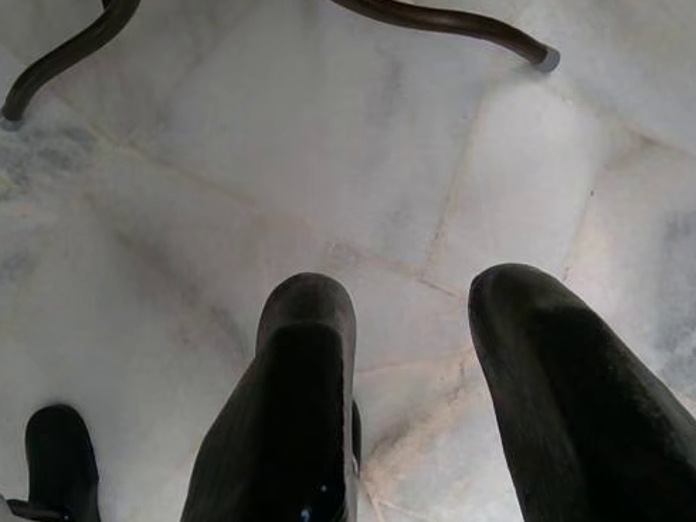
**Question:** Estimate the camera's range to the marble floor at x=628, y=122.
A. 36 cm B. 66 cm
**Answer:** B.

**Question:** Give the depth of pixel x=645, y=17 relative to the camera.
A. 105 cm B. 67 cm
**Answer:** B.

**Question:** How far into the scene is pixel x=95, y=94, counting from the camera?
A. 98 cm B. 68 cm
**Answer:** B.

